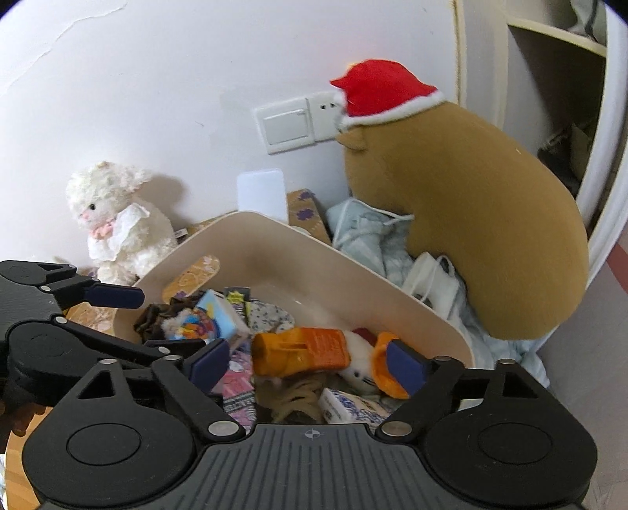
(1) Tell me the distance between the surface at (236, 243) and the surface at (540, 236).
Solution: It's about 354 mm.
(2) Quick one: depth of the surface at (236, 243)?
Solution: Looks like 335 mm.
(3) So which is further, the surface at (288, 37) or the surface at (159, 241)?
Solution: It would be the surface at (159, 241).
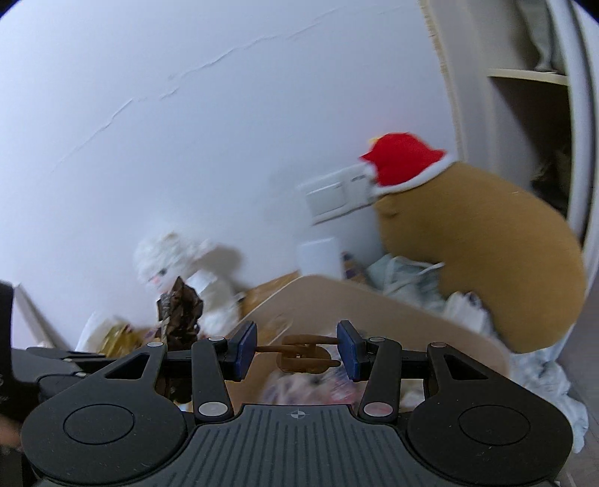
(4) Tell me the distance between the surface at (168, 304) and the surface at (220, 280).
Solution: It's about 283 mm.
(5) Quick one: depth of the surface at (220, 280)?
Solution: Looks like 514 mm.
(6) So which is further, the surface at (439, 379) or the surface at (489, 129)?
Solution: It would be the surface at (489, 129).
